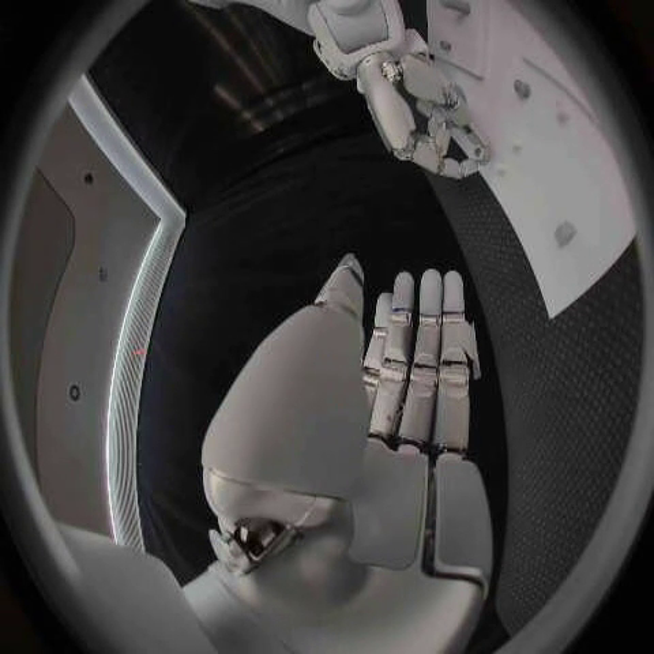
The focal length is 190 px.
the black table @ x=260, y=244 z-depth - 78.8 centimeters
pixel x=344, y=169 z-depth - 74.7 centimeters
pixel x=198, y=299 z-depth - 88.2 centimeters
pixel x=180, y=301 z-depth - 96.5 centimeters
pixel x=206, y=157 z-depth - 101.6 centimeters
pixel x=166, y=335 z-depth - 93.2 centimeters
